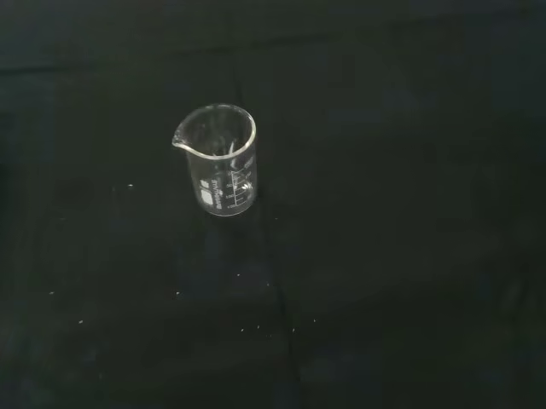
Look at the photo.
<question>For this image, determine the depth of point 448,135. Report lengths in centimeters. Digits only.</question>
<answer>59.0</answer>
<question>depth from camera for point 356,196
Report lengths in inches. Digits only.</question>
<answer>21.4</answer>
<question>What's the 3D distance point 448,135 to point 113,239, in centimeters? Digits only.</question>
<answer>37.8</answer>
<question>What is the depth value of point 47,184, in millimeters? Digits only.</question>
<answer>553</answer>
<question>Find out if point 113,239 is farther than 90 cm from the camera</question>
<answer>No</answer>
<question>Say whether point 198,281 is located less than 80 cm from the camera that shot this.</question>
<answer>Yes</answer>
